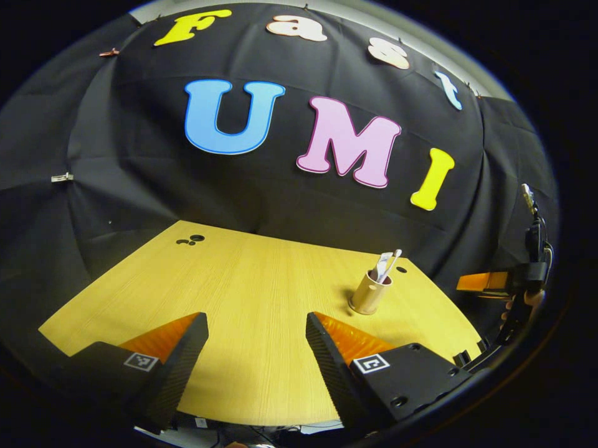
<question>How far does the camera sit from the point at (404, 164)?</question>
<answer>56.0 cm</answer>
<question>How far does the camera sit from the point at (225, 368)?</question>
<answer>18.4 cm</answer>
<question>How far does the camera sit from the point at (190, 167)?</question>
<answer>49.9 cm</answer>
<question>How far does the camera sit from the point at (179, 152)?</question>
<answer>46.9 cm</answer>
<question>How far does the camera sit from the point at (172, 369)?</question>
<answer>5.3 cm</answer>
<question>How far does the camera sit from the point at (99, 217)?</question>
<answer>44.8 cm</answer>
